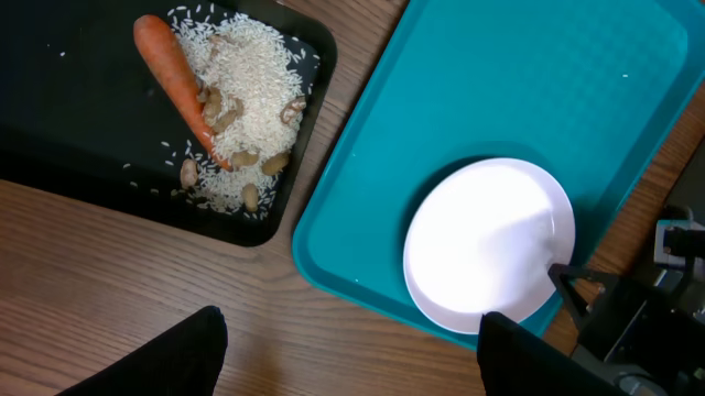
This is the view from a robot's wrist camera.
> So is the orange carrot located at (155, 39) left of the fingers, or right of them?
left
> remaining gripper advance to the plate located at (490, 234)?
24.4 centimeters
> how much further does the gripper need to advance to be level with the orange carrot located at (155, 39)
21.4 centimeters
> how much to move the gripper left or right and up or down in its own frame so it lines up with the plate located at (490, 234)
14.2 centimeters to the right, 12.3 centimeters down
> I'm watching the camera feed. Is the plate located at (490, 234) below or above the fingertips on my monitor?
above
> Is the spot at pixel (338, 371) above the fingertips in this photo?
no
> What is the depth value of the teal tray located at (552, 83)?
34.8 centimeters
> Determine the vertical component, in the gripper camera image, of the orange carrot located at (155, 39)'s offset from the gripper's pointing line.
6.3 centimeters up
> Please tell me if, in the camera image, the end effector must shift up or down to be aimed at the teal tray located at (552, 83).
up
